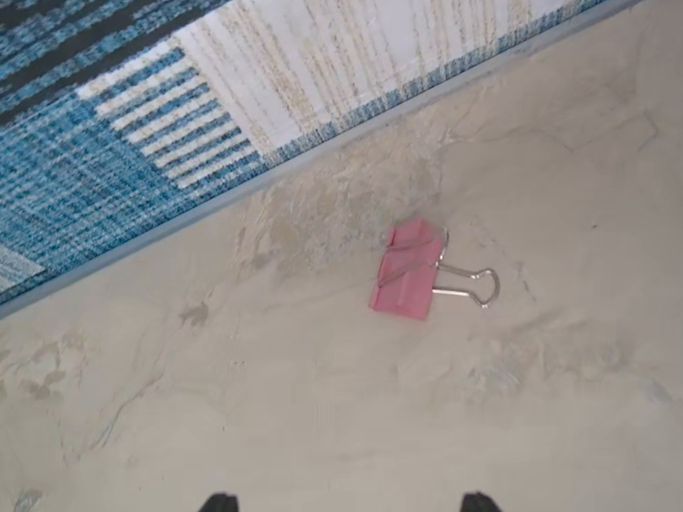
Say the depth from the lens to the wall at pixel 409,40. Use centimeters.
32 cm

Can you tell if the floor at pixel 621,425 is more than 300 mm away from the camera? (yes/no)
No

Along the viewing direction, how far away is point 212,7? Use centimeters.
27 cm

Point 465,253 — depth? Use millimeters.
276 mm

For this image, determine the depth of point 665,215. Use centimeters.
25 cm

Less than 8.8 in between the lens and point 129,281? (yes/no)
No

